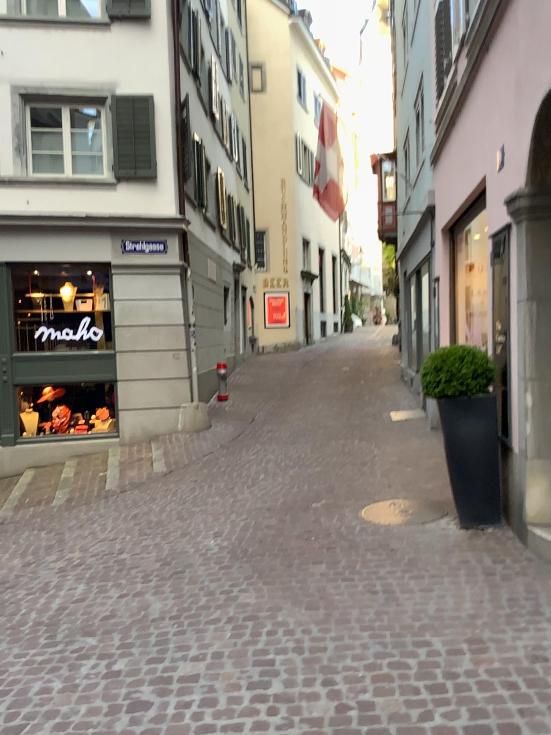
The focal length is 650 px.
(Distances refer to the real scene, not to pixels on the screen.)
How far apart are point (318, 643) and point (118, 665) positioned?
94 centimetres

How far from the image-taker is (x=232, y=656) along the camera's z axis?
301cm

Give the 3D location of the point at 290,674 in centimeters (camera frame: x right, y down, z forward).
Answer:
(7, 131, 278)

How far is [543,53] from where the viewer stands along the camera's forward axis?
15.2 ft

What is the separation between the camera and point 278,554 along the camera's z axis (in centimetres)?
442

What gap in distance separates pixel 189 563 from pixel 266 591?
0.84m

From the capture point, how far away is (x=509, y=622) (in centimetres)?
309

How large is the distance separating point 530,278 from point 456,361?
0.89 metres

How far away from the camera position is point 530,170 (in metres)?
4.11

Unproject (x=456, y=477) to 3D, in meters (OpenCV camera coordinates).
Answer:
(1.32, 0.81, 4.74)

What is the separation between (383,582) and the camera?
374 centimetres

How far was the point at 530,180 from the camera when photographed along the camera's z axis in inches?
163

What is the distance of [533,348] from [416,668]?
2313 mm

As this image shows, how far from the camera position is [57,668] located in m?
3.11

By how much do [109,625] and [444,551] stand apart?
2.10 meters

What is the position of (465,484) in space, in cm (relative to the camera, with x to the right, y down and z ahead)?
(139, 85, 474)

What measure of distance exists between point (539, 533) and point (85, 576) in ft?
9.84

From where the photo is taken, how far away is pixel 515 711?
7.72 feet
